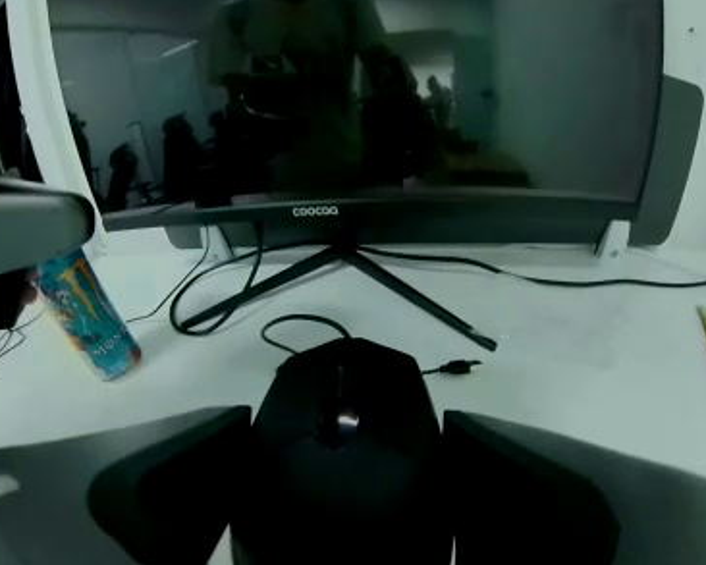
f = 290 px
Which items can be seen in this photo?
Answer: The photo shows a monitor on a stand, a colourful drink can, several black cables, a black computer mouse and parts of a gripper on or above a white surface.
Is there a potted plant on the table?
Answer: No, there is not.
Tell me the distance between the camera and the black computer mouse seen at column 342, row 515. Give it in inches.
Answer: 3.2
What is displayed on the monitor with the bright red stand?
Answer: The monitor's stand is black rather than red, and its screen is dark, showing only reflections.
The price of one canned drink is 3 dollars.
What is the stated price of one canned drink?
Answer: The stated price of one canned drink is 3 dollars.
